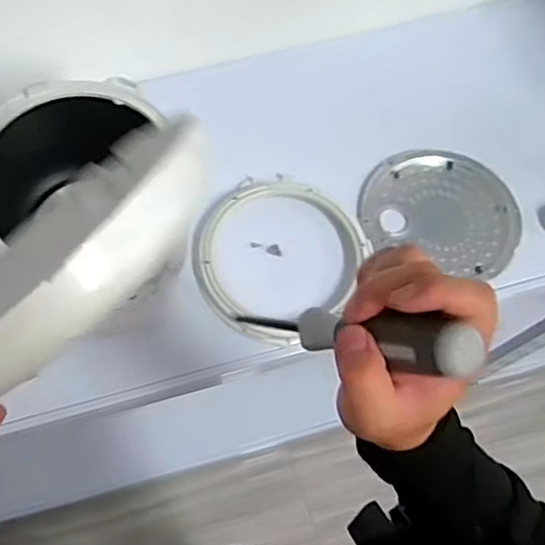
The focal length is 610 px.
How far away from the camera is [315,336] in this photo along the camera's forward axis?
0.388 metres

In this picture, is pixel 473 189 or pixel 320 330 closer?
pixel 320 330

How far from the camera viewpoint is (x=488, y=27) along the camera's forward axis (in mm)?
1039

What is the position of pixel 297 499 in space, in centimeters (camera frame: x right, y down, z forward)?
(5.8, 58.7, 156.6)

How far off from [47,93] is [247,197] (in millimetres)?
265

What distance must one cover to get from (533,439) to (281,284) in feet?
5.468

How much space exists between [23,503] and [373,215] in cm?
101.0

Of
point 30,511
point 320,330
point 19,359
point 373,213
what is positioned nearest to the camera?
point 19,359

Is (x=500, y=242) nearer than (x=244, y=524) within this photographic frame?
Yes

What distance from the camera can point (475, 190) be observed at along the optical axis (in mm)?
819

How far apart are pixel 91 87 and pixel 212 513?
4.202 feet

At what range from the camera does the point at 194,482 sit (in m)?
1.564

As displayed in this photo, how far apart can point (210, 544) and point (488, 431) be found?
104.4cm

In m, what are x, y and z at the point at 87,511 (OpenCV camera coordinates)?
(-0.478, 0.620, 1.486)

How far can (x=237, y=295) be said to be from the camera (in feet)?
2.357

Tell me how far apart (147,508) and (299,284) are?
105.6 cm

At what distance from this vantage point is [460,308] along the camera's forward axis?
1.025ft

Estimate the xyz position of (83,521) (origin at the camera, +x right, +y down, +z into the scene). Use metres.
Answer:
(-0.485, 0.641, 1.466)

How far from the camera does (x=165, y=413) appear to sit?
4.358 ft

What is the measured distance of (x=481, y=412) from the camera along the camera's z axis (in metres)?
2.111

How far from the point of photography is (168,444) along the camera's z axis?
1.330 metres

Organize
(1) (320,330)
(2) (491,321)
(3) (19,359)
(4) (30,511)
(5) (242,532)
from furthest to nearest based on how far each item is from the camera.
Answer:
(5) (242,532)
(4) (30,511)
(1) (320,330)
(2) (491,321)
(3) (19,359)

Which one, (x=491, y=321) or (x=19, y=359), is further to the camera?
(x=491, y=321)
